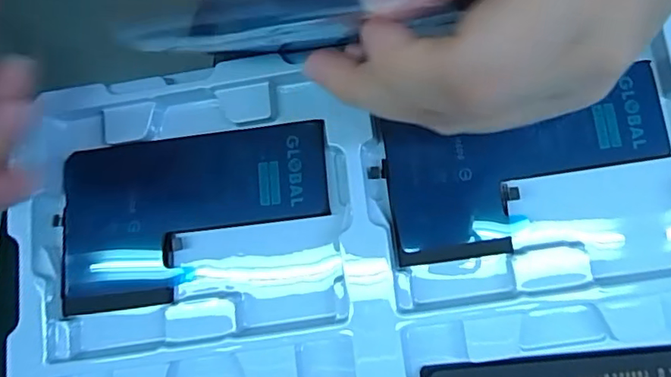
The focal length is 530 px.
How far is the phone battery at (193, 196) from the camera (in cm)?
21.3
